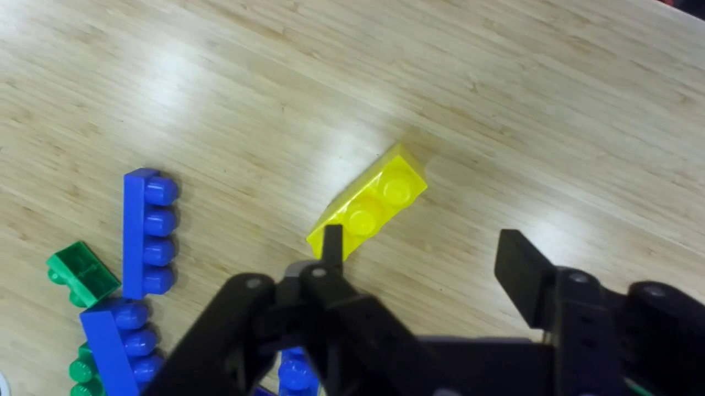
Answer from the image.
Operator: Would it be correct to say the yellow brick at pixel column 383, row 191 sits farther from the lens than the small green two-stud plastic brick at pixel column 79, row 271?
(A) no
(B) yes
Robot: (A)
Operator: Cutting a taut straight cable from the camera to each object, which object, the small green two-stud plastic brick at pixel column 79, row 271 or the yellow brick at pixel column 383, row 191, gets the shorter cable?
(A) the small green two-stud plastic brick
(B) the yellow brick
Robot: (B)
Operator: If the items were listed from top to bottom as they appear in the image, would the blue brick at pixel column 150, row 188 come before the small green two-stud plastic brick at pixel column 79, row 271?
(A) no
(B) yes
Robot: (B)
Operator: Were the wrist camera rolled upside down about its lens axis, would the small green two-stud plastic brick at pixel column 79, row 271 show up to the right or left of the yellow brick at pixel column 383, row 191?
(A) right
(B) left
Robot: (A)
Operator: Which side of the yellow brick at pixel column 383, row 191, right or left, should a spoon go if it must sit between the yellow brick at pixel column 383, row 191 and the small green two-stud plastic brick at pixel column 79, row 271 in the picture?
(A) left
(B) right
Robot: (A)
